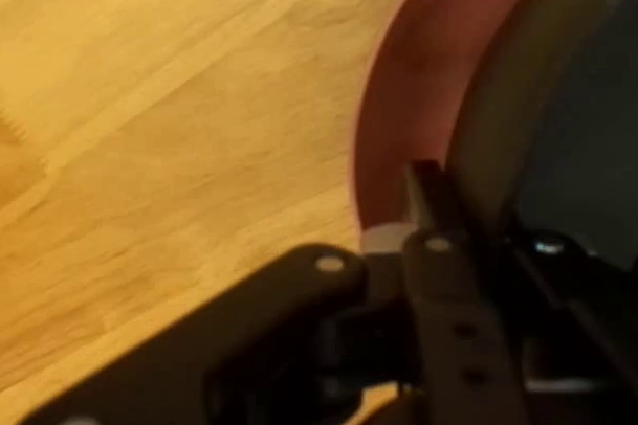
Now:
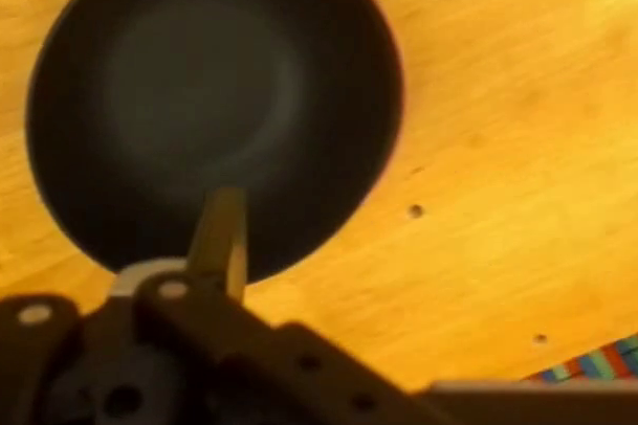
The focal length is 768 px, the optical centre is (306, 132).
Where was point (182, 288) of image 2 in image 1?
on the gripper
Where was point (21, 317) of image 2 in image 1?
on the gripper
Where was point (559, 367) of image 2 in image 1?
out of view
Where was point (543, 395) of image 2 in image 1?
on the gripper
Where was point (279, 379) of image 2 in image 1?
on the gripper
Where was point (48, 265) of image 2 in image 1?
hidden
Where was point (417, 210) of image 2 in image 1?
out of view
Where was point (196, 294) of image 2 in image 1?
on the gripper
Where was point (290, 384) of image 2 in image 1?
on the gripper
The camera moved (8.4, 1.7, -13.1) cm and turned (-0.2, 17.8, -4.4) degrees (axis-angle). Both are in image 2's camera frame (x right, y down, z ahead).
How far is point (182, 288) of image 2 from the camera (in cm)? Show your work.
Same point in image 1: it moves with the camera, so can't triangulate
Estimated depth ≈ 11.5 cm
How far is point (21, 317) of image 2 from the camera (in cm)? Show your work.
Same point in image 1: it moves with the camera, so can't triangulate
Estimated depth ≈ 10.4 cm
